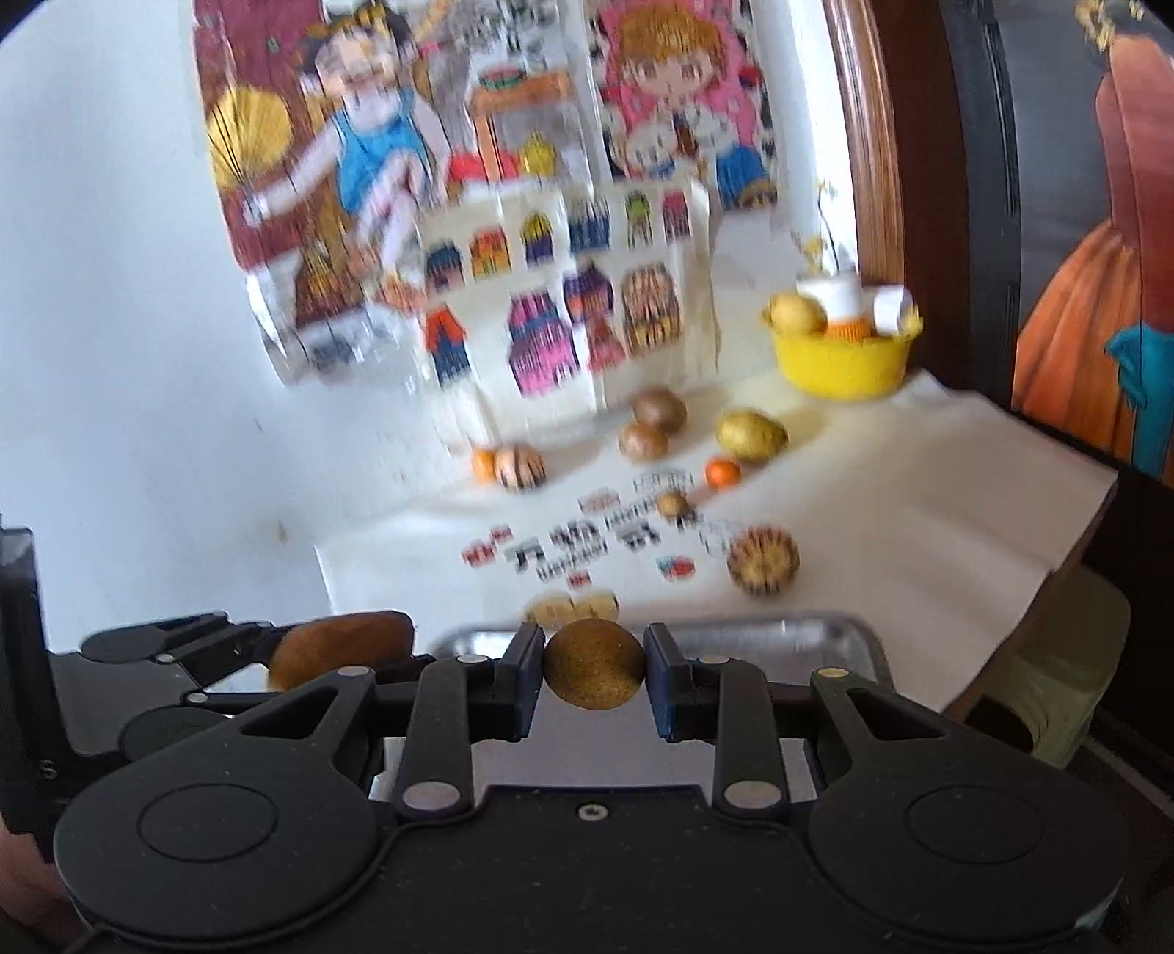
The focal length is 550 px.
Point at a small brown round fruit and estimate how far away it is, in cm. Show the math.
Location: (593, 664)
Endpoints: (593, 618), (593, 710)
Size in the image = 710 - 618 = 92 px
Real size ≈ 2.3 cm
Distance = focal length * real size / size in the image = 550 * 2.3 / 92 = 13.8 cm
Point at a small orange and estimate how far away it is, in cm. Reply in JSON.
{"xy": [723, 472], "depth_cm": 51.3}
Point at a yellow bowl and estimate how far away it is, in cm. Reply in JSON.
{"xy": [821, 365], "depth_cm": 58.8}
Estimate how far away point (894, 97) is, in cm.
47.5
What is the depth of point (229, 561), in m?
0.516
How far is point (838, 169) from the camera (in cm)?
60.1
